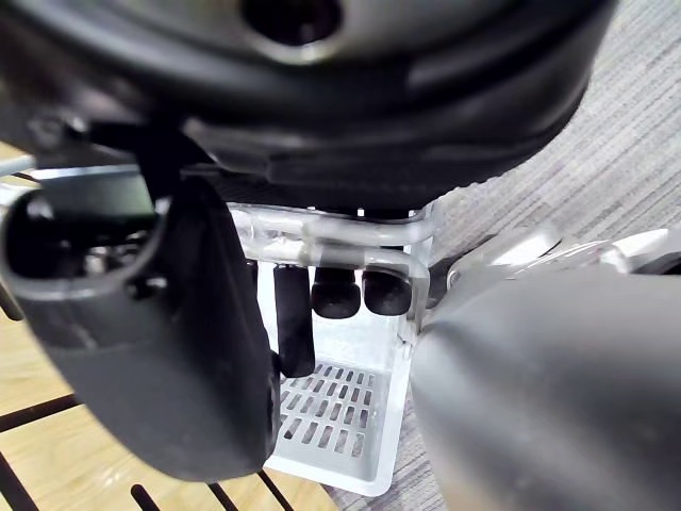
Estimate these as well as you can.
Depth comparison between the point at (547, 77) and the point at (666, 409): which is farther? Answer in a sentence. -> The point at (666, 409) is the farther one.
what is distance between the point at (666, 409) and the point at (651, 39)
Answer in a sentence. -> I'd say 72.3cm.
Would you say the point at (636, 286) sits under 5cm away from the camera? -> No
The point at (651, 39) nearer to the lens than the point at (487, 316)? -> No
I'd like the distance from the camera to the point at (629, 228). Answer in a sentence. -> I'd estimate 54.4cm.
From the camera, how far is the point at (624, 52)? Answer in a sentence. -> Its depth is about 52.5cm.
